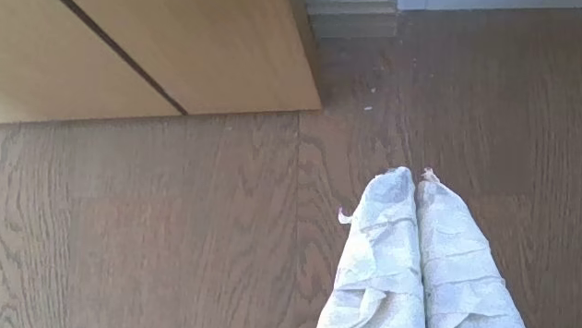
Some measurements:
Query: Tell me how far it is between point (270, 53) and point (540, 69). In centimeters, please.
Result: 33.5
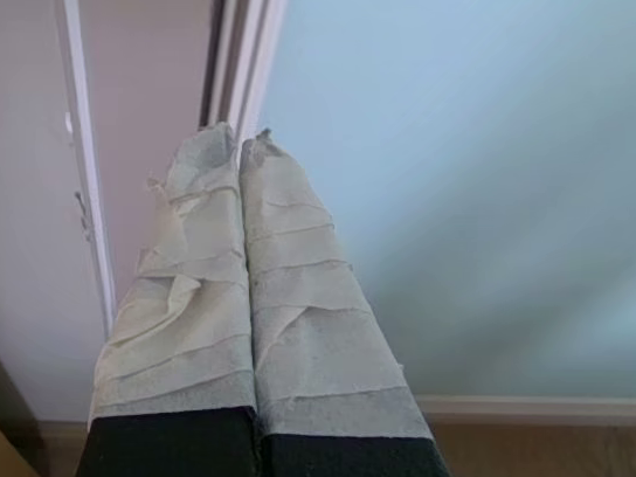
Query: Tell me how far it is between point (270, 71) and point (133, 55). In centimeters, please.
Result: 7.8
